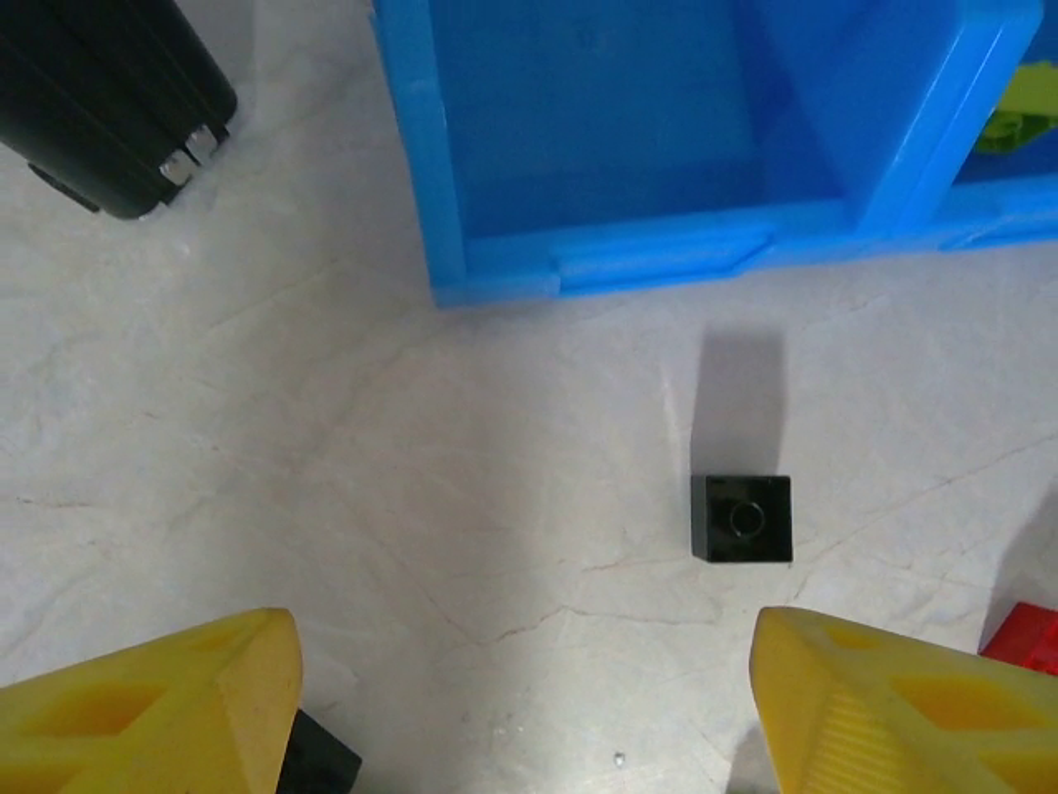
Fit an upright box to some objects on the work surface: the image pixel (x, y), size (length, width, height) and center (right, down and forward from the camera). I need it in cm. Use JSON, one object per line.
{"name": "small black cube", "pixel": [733, 518], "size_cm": [3.4, 3.0, 2.3], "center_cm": [7.8, 4.5, 24.7]}

